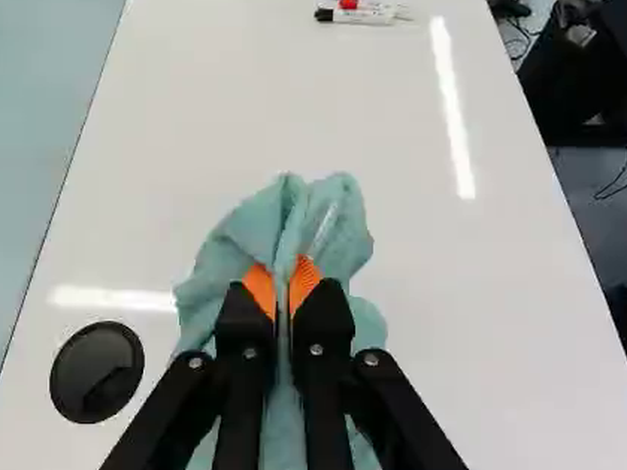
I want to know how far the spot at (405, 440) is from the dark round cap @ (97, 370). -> About 13.2 in apart.
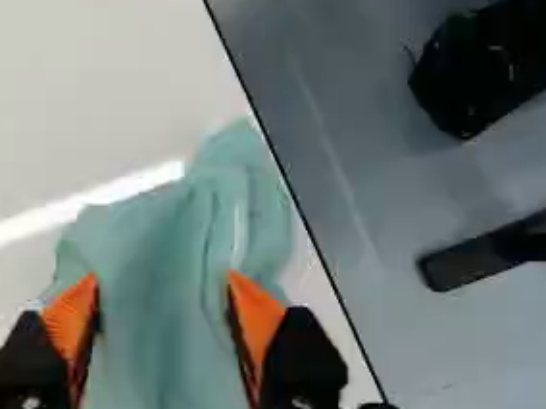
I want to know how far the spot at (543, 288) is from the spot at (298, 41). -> About 31.0 in apart.
